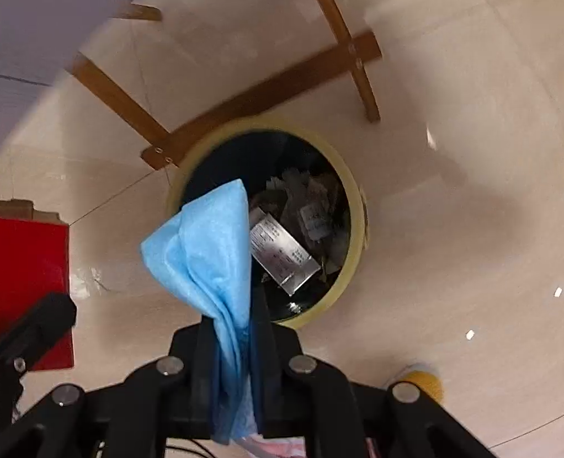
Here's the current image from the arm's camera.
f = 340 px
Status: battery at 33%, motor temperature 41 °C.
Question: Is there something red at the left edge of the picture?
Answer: Yes, there is a red object at the left edge.

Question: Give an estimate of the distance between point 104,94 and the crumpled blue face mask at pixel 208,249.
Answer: About 436 millimetres

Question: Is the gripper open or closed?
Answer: The gripper is closed on a piece of blue material.

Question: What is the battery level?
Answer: 33%

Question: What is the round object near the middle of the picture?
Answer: A trash bin

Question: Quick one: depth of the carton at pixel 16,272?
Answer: About 118 millimetres

